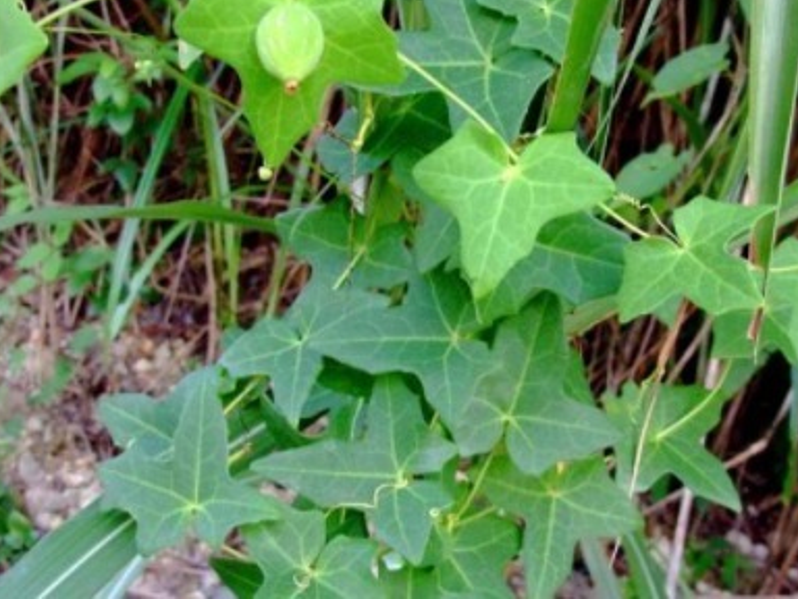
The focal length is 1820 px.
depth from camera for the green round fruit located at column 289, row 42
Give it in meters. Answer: 0.413
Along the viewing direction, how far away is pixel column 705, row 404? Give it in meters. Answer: 0.545
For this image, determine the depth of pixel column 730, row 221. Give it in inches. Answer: 18.3
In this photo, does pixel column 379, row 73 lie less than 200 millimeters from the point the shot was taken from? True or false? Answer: False.
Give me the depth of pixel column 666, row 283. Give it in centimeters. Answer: 47.2
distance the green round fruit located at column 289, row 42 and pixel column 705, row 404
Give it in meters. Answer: 0.201
